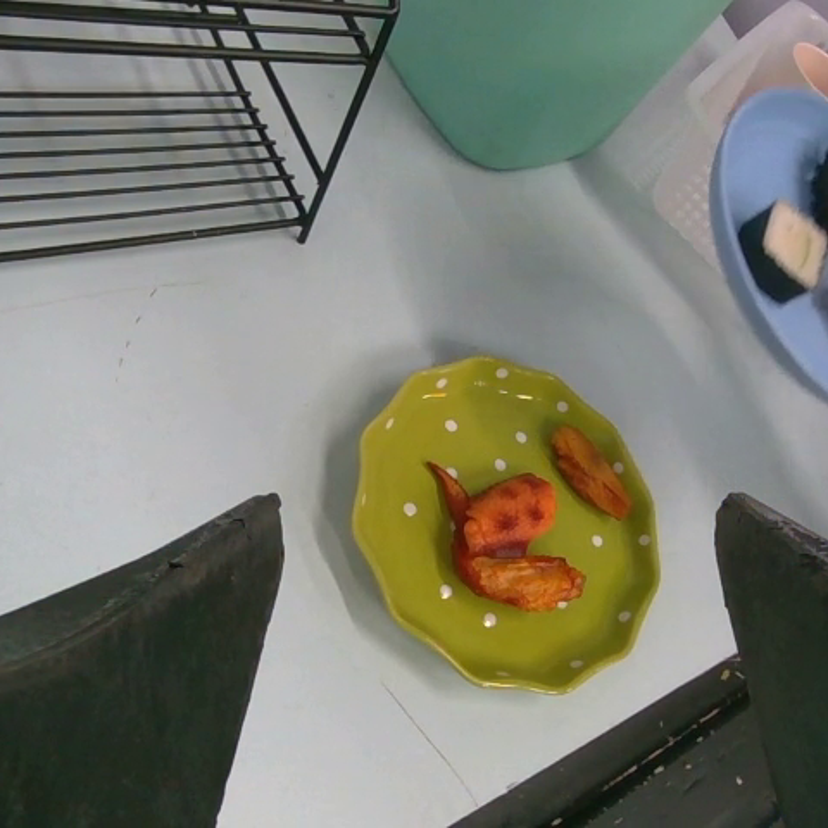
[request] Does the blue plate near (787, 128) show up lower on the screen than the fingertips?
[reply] no
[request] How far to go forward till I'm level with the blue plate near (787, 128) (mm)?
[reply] 318
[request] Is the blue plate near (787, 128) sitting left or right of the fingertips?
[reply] right
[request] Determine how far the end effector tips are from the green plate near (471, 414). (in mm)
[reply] 302
